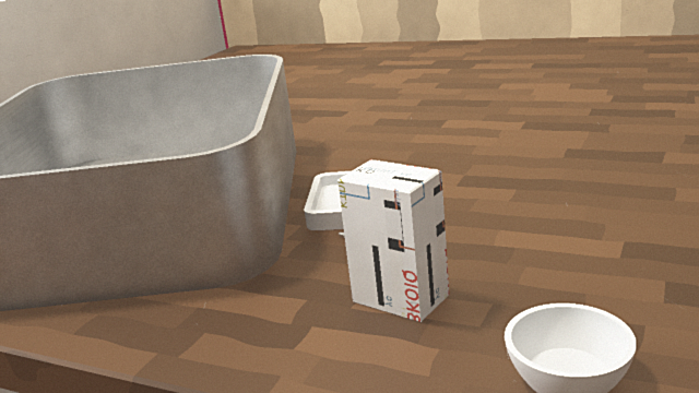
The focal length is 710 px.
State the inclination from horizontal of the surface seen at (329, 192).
Approximately 0 deg.
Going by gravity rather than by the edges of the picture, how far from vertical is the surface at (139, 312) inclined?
Approximately 90 deg.
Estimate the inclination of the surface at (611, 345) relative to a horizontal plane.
Approximately 66 deg.
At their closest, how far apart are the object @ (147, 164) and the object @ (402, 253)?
Approximately 6.7 centimeters.
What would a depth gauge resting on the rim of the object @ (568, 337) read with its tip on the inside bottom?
Approximately 1.7 centimeters.
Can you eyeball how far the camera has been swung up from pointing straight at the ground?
Approximately 67 deg.
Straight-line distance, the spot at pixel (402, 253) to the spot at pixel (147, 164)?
Approximately 14.2 centimeters.
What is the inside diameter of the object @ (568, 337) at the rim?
Approximately 4.6 centimeters.
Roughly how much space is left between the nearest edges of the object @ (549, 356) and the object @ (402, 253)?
Approximately 5.0 centimeters.
